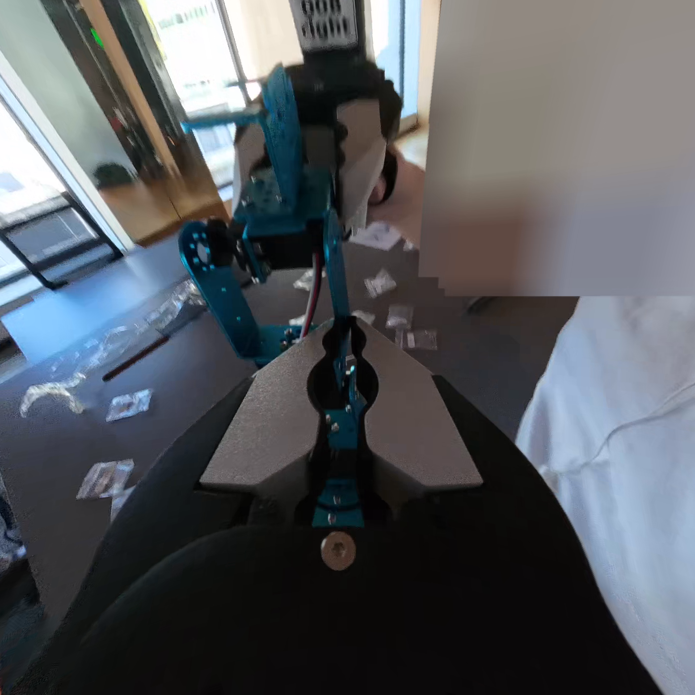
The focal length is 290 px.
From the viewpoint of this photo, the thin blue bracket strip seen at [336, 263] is 0.120 m away.
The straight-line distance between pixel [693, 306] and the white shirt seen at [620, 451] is 0.100 m.
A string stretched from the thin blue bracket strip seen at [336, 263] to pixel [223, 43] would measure 4.518 m.
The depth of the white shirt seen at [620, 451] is 0.197 m.
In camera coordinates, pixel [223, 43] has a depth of 3.073 m.
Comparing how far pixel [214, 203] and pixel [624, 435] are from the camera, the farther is pixel [214, 203].
